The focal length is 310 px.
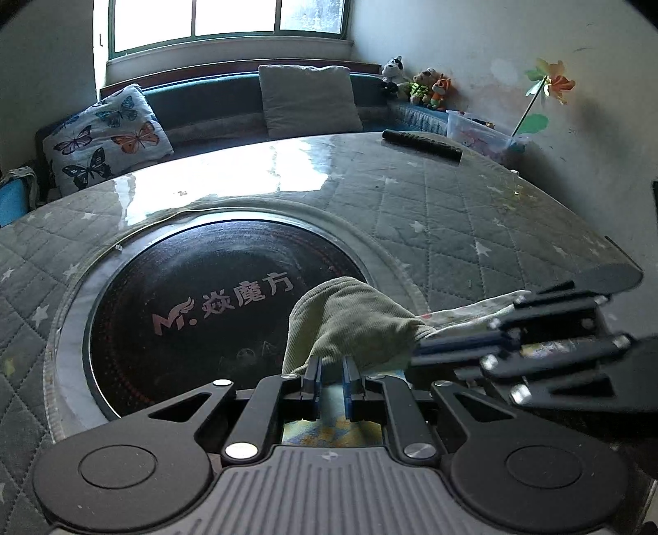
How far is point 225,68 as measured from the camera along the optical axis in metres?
1.595

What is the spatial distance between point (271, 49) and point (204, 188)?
7.811ft

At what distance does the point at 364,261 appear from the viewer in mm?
267

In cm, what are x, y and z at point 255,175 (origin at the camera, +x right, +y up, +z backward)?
(-10.2, 14.9, -37.9)

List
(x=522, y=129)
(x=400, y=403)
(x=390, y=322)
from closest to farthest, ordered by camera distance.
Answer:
(x=400, y=403) < (x=390, y=322) < (x=522, y=129)

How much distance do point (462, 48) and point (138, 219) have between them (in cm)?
207.3

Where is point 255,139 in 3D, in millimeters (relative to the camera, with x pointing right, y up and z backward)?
(-425, 820, -1507)

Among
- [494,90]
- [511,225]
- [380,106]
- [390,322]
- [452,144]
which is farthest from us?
[380,106]

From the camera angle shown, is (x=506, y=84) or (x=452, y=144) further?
(x=506, y=84)

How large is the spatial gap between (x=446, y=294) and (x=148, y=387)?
23.5cm

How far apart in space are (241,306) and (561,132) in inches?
68.40

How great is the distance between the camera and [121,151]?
1048 millimetres

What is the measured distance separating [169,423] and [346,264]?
215mm

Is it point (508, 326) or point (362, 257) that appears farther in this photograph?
point (362, 257)

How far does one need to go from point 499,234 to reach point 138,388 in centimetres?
39.1

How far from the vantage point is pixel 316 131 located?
161.8cm

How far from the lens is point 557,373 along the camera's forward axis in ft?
0.301

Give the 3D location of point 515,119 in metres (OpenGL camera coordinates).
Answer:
(1.042, 0.961, -1.311)

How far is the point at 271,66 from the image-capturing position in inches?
54.48

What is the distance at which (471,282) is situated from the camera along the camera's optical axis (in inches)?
10.11

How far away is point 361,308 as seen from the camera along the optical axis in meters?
0.192

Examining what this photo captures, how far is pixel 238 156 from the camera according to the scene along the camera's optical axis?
1.423ft
